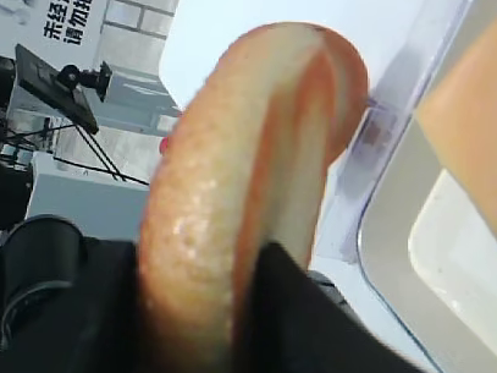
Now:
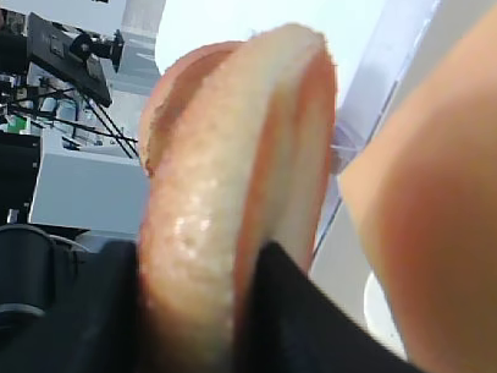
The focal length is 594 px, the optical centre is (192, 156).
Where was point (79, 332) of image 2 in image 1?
on the gripper
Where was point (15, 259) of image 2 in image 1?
[50, 246]
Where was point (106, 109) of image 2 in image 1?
[94, 136]
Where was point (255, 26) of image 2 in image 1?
hidden
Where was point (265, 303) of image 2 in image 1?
on the gripper
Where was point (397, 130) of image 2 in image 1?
[470, 65]
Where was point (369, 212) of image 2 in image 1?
[446, 135]
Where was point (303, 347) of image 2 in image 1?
on the gripper
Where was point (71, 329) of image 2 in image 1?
on the gripper
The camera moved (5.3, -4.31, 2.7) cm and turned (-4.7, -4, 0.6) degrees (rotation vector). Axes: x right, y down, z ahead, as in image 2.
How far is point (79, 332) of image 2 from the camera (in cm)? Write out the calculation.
Same point in image 1: it moves with the camera, so can't triangulate
Depth ≈ 8.3 cm
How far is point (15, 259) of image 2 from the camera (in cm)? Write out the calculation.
Same point in image 1: (50, 246)
Lens distortion: small
Corrected for the turn = (50, 246) rotated by (4.7, 4, -0.6) degrees = (95, 197)
Parallax in x = 95 - 15 = 80 px
Pixels from centre = 95 - 192 = -97 px
Depth = (focal length × move right - pixels from centre × move ahead) / parallax = (594 × 5.3 - (-97) × 2.7) / 80 = (3148.2 - (-261.9)) / 80 = 3410.1 / 80 = 42.6 cm
